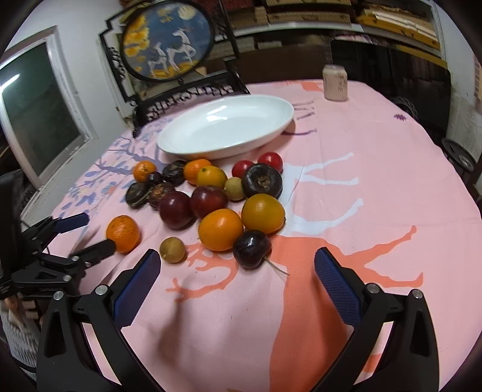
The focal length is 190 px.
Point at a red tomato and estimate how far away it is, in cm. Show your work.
Location: (273, 159)
Edges: (261, 155), (283, 165)
Apparent size = √((283 - 261)² + (165 - 155)²) = 24 px
Real size ≈ 2.8 cm
Distance from the camera = focal length × real size / apparent size = 190 × 2.8 / 24 = 22.2 cm
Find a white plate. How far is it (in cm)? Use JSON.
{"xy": [231, 125], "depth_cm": 34.5}
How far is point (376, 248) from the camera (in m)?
0.122
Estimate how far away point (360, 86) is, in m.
0.454
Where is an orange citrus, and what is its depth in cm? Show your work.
Location: (221, 226)
Edges: (206, 247), (233, 211)
Apparent size = √((233 - 206)² + (247 - 211)²) = 45 px
Real size ≈ 3.9 cm
Distance from the camera = focal length × real size / apparent size = 190 × 3.9 / 45 = 16.5 cm
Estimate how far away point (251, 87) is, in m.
0.585
